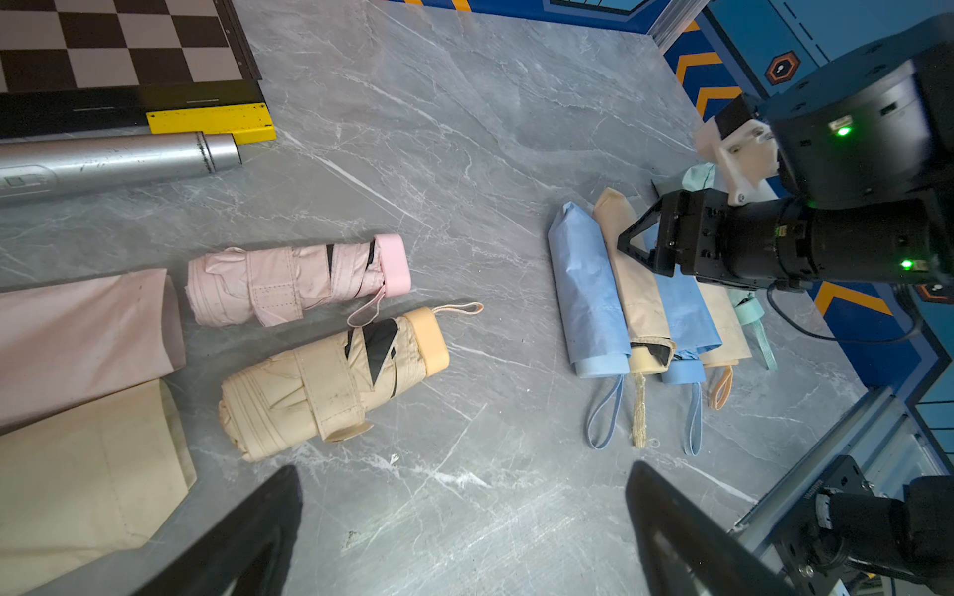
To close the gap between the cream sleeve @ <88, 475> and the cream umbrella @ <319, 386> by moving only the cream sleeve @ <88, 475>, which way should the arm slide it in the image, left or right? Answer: Right
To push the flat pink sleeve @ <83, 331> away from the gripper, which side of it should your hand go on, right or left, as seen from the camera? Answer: Right
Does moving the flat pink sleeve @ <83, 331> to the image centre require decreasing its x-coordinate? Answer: No
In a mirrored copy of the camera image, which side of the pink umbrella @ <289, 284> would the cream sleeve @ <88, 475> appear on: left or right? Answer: Right
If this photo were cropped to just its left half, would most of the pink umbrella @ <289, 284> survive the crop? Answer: Yes
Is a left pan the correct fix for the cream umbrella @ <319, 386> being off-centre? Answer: Yes
